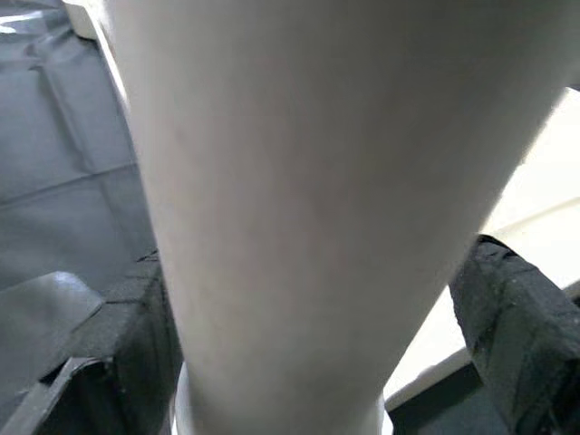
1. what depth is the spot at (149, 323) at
about 2.7 in
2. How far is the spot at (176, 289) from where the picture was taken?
about 2.4 in
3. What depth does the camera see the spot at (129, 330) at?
about 2.5 in
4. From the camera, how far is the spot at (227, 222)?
about 2.0 in
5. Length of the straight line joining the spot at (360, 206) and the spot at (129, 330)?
about 1.8 in
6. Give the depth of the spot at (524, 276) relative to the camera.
about 2.9 in
